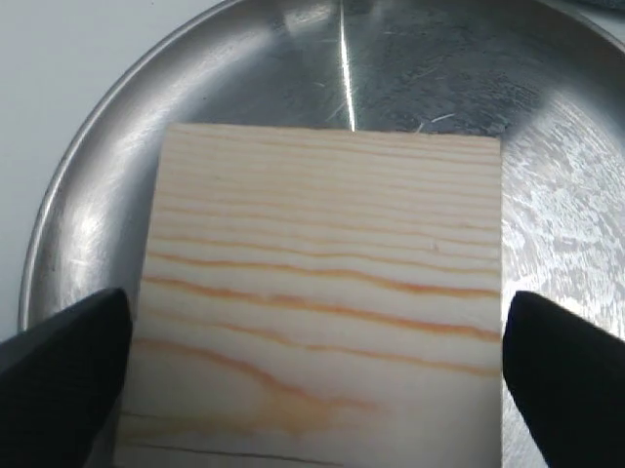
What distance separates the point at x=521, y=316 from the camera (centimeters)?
It's about 11.1 centimeters away.
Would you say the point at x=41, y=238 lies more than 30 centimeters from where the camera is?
no
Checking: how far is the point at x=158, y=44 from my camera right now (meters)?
Approximately 0.200 meters.
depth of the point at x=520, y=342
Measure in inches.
Close to 4.4 inches.
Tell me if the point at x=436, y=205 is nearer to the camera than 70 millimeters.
no
